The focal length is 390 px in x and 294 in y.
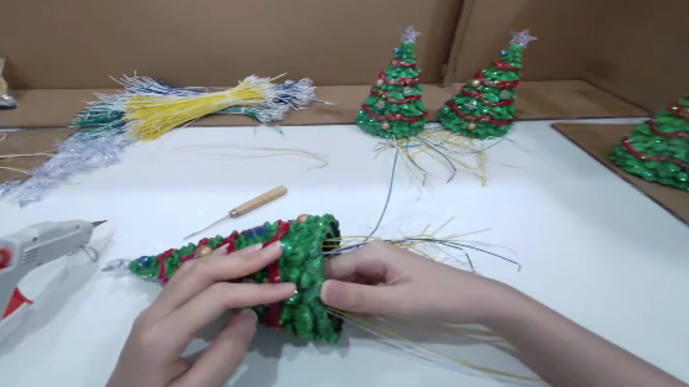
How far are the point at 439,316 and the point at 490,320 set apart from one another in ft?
0.107

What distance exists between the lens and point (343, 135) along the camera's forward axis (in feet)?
1.828

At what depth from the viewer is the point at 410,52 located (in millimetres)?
477

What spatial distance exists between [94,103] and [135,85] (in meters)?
0.088

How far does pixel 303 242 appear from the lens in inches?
11.01

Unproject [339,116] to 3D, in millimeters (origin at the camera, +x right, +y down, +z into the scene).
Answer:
(-5, -155, 590)

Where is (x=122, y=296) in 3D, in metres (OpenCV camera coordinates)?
(-0.179, 0.107, 0.335)

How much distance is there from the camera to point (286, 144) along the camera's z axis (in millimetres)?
527

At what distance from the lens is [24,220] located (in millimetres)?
377

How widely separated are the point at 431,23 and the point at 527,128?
0.280 metres

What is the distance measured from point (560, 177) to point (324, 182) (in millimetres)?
281

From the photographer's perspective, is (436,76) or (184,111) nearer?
(184,111)

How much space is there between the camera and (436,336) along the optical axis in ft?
1.119

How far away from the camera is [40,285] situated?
329 mm

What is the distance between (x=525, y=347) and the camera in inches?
11.97

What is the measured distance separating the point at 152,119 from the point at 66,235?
0.279 m

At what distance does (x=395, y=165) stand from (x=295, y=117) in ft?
0.604

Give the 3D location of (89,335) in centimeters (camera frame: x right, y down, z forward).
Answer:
(-18.6, 13.2, 30.9)

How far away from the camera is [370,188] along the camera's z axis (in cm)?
46.8
